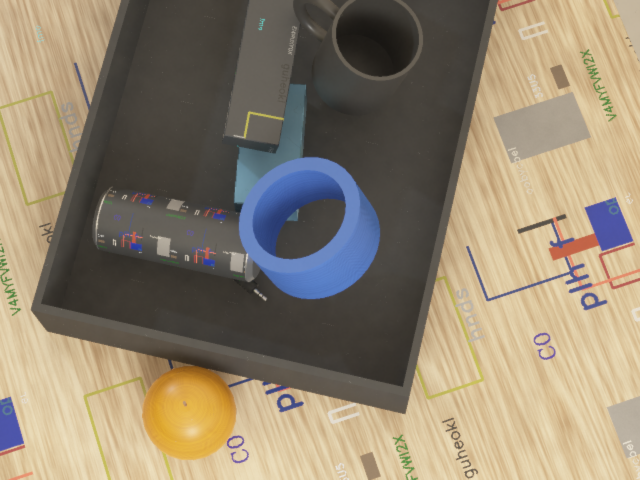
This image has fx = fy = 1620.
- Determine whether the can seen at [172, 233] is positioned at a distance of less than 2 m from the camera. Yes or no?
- yes
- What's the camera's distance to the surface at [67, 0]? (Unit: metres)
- 1.40 m
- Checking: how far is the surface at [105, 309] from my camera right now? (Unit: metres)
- 1.32 m
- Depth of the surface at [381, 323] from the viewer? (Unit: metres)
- 1.32 m
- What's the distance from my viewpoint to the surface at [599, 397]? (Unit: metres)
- 1.30 m
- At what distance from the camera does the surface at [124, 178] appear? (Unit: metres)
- 1.35 m
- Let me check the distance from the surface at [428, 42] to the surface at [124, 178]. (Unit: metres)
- 0.28 m
